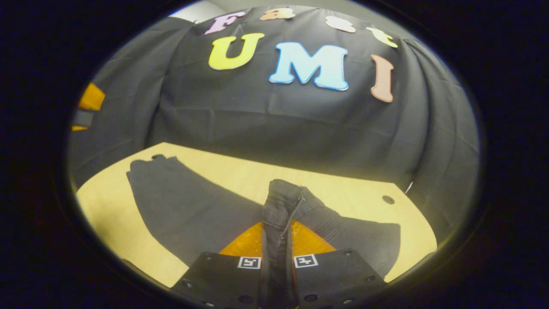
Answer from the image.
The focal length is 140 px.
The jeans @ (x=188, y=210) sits 21 centimetres from the camera.
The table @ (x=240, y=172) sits 45 centimetres from the camera.
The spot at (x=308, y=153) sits 63 centimetres from the camera.
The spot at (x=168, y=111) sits 66 centimetres from the camera.
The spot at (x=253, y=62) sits 52 centimetres from the camera.
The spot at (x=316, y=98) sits 54 centimetres from the camera.
